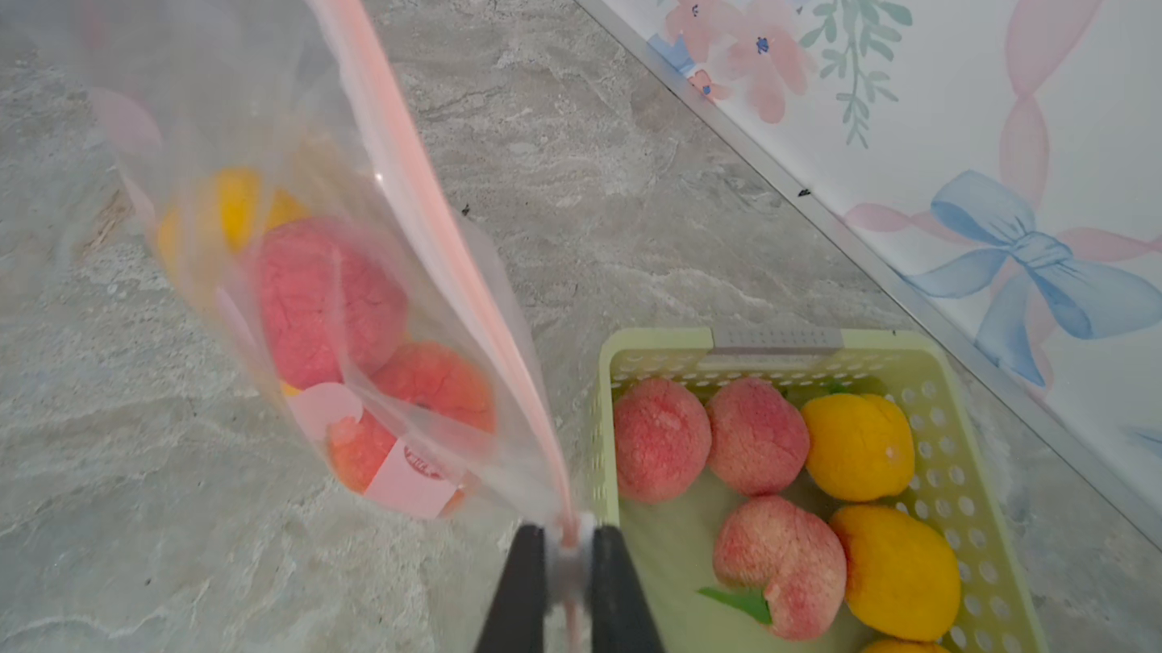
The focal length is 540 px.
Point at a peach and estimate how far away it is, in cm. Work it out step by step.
Pixel: (756, 461)
Opposite edges: (716, 475), (788, 403)
Size in pixels = √((788 − 716)² + (475 − 403)²) = 102 px
True size ≈ 5.9 cm
Distance from the camera = focal length × true size / size in pixels = 540 × 5.9 / 102 = 31.2 cm
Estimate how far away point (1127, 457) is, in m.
0.409
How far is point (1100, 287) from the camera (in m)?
0.365
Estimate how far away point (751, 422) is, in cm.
31.5
